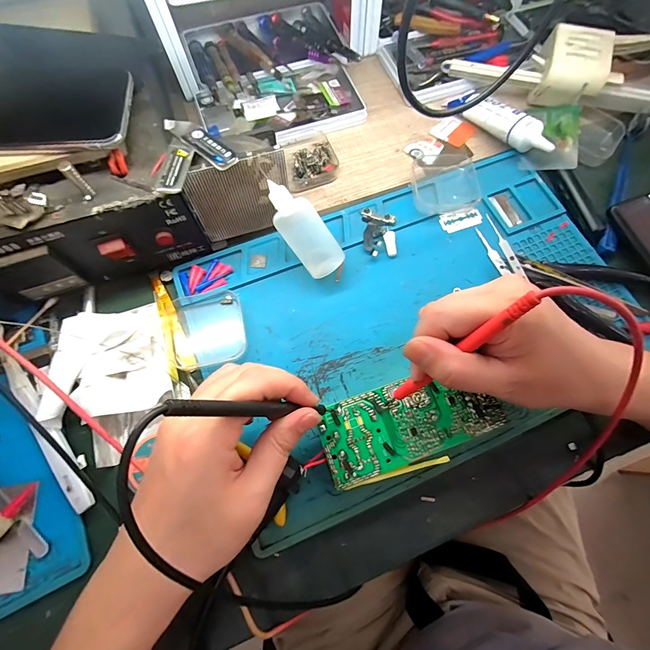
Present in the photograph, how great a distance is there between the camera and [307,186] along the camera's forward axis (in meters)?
0.348

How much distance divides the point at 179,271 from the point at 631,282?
41.1 cm

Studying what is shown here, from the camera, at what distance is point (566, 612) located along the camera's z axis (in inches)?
15.48

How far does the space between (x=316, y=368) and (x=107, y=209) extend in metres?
0.189

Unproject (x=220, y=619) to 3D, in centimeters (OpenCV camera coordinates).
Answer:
(-6.9, 19.7, 22.8)

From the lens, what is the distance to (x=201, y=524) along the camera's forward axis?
164 mm

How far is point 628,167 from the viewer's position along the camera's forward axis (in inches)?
13.57

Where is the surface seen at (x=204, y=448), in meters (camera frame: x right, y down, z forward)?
(-0.058, 0.060, 0.166)

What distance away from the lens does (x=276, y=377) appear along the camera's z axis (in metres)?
0.194

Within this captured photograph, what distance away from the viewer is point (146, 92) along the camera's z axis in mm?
273

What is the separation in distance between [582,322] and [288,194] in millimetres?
277

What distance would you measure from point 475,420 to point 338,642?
317mm

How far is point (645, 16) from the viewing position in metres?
0.397

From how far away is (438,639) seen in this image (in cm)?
33.6

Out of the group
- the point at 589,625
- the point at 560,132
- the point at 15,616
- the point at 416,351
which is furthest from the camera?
the point at 589,625

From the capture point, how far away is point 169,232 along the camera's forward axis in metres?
0.272

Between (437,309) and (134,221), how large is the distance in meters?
0.246

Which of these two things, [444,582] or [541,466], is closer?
[541,466]

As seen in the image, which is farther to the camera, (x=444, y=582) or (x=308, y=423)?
(x=444, y=582)

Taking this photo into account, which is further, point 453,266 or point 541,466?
point 453,266

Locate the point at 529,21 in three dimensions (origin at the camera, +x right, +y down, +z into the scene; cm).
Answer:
(27.3, -40.4, 43.2)

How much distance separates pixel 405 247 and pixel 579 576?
1.593ft

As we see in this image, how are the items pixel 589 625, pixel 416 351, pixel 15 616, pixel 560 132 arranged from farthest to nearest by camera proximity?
pixel 589 625, pixel 560 132, pixel 15 616, pixel 416 351
